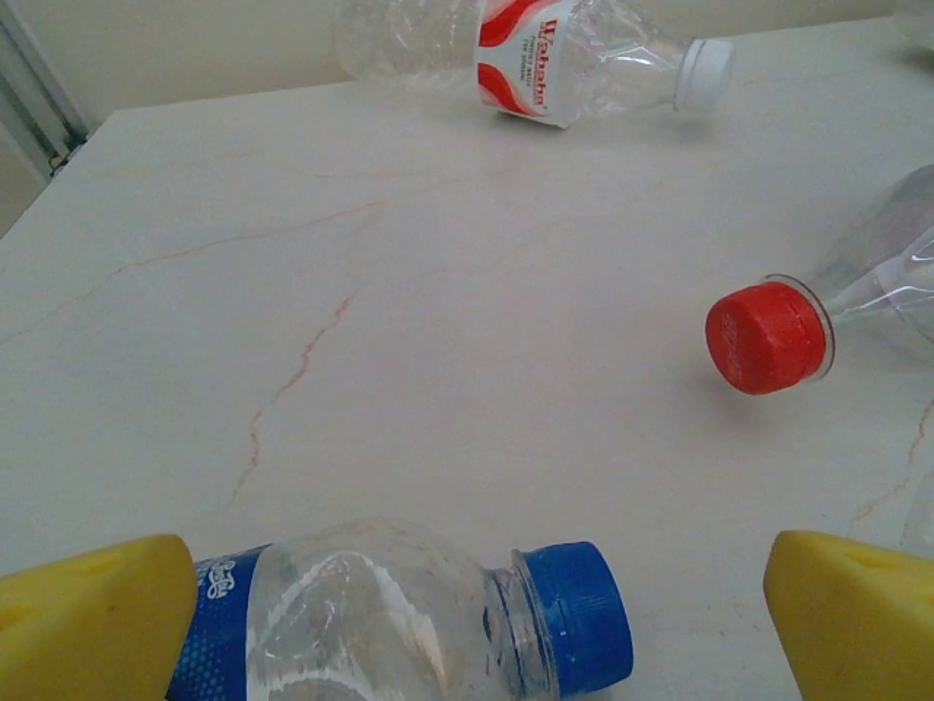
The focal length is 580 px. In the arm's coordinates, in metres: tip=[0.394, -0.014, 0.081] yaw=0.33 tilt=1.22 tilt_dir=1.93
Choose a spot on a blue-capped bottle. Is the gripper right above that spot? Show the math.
Blue-capped bottle: at (394, 614)
Spot straight below the gripper: (490, 620)
Error right in the image ≈ -0.018 m
Error up in the image ≈ -0.001 m
Image right, in the arm's axes = (cos(yaw), sin(yaw)) = (cos(0.33), sin(0.33)) = (0.946, 0.324)
Image up, in the arm's axes = (-sin(yaw), cos(yaw)) = (-0.324, 0.946)
Move = error right × image right + error up × image up = -0.018 × (0.946, 0.324) + (-0.001) × (-0.324, 0.946) = (-0.017, -0.007) m
Target = tip + move = (0.394, -0.014) + (-0.017, -0.007) = (0.377, -0.021) m
Length of the move = √((-0.017)² + (-0.007)²) = 0.018 m
Lined up (within 0.02 m)? 0.018 < 0.02, so yes
